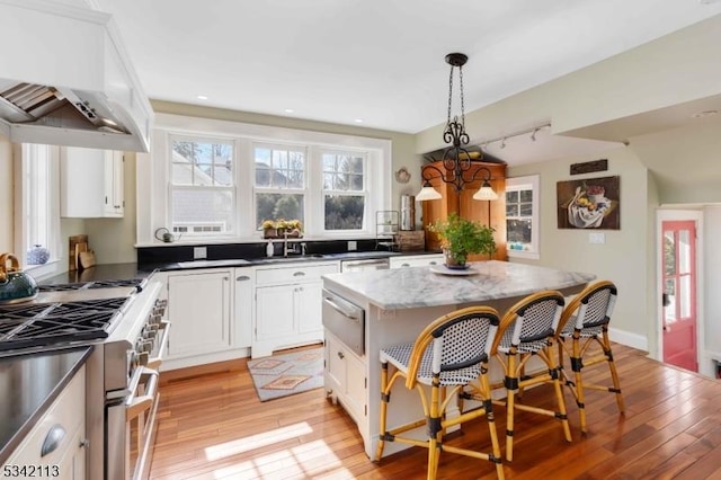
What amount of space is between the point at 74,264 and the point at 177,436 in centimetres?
172

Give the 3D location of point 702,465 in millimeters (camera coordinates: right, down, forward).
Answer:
(1840, 1215, 1898)

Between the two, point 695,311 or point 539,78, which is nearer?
point 539,78

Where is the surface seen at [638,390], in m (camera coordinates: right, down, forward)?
(2.14, 1.16, 2.72)

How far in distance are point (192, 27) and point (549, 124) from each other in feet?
10.5

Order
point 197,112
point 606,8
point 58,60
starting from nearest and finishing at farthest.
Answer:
point 58,60
point 606,8
point 197,112

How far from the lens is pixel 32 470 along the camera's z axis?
2.55ft

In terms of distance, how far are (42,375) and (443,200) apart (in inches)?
166

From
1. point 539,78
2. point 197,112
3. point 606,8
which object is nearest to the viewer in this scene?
point 606,8

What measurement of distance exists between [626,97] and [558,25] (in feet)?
2.61

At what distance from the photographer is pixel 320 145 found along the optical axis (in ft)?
14.5

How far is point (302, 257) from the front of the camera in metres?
3.81

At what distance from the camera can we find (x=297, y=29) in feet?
7.47

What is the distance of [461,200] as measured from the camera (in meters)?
4.67

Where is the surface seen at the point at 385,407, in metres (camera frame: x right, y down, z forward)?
(0.14, 0.91, 1.93)

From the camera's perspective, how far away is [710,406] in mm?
2465

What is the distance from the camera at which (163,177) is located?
3.64 m

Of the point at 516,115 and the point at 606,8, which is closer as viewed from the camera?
the point at 606,8

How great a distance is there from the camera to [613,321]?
3922 mm

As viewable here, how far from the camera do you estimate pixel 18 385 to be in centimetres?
89

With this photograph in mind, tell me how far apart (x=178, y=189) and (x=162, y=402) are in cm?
216

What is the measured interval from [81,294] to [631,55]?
3796 mm

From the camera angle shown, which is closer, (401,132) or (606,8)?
(606,8)
